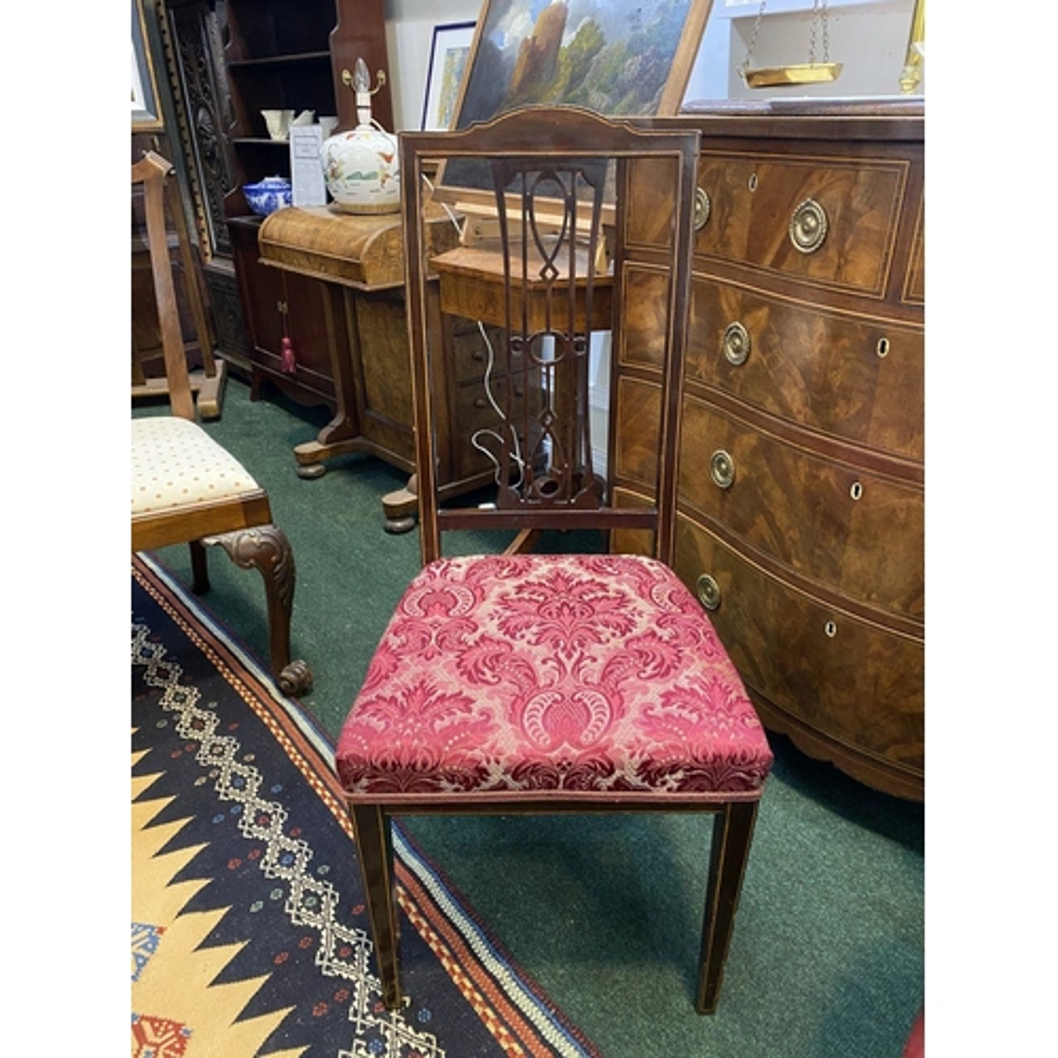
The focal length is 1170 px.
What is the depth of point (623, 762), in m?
1.132
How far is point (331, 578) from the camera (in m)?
2.171
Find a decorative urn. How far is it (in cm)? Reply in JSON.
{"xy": [362, 157], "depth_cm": 229.5}
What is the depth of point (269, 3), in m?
2.840
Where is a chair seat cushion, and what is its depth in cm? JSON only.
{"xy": [551, 690], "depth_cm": 117.9}
